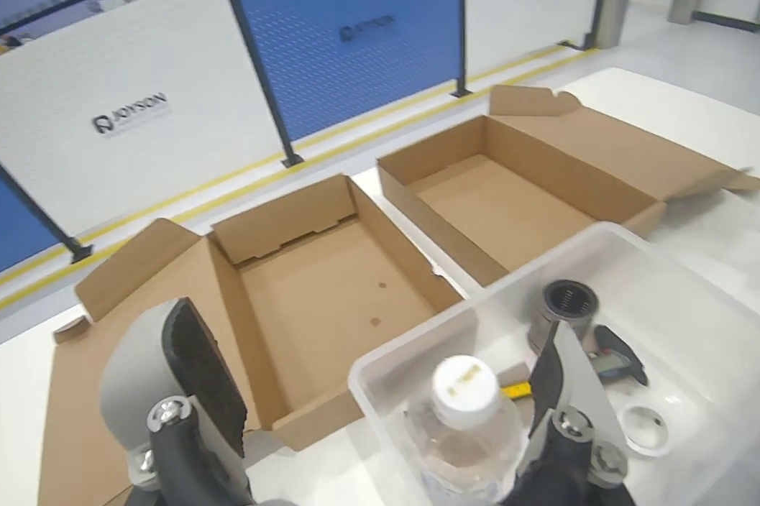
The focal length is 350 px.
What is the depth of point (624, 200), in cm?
41.9
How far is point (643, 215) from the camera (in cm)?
37.3
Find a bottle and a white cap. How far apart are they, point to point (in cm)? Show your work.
Bottle: at (465, 430), depth ~ 16.4 cm
White cap: at (465, 389), depth ~ 15.7 cm
Offset across the image ~ 2.2 cm
Depth offset = 16.4 - 15.7 = 0.7 cm
Straight-line distance = sqrt(offset across the image**2 + depth offset**2) = sqrt(2.2**2 + 0.7**2) = 2.3 cm
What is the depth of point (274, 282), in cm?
48.0
